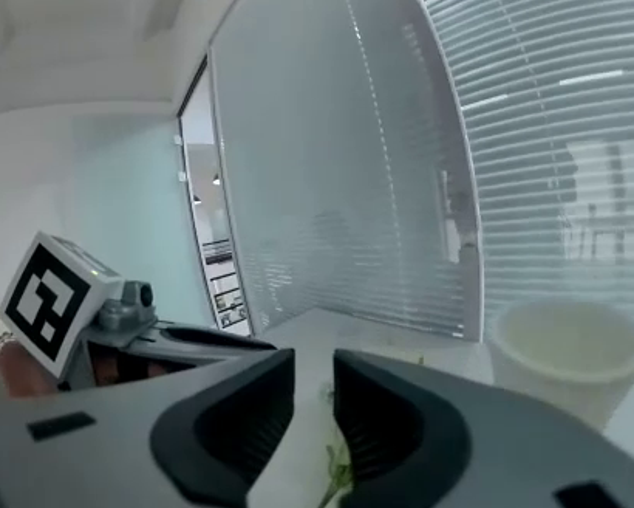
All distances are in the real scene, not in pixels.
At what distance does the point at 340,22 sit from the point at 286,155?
1.486ft

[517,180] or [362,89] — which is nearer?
[517,180]

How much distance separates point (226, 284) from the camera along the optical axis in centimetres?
232.4

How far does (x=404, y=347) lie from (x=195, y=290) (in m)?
2.095

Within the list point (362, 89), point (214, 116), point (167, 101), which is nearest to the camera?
point (362, 89)

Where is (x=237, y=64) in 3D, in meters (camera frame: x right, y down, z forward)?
(-0.396, -0.903, 0.895)

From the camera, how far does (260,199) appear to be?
3.149 ft

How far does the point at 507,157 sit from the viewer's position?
0.323m

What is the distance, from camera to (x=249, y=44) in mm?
793

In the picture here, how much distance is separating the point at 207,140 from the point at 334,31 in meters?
1.797

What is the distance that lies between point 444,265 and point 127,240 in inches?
89.46

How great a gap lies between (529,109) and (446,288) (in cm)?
39.0

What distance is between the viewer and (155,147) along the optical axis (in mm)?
1742

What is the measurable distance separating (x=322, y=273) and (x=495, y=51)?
0.728m

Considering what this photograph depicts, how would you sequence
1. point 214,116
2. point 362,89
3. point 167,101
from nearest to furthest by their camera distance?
point 362,89
point 214,116
point 167,101

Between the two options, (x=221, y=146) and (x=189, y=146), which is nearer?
(x=221, y=146)

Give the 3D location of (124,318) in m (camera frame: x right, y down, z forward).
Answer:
(-0.132, 0.046, 0.135)

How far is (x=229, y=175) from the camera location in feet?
3.787

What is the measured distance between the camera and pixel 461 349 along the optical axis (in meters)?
0.415

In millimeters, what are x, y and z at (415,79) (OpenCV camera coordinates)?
(210, -373, 400)

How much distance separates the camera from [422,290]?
0.513 m

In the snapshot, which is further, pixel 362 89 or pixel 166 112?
pixel 166 112

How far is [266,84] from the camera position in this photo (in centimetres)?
76.7
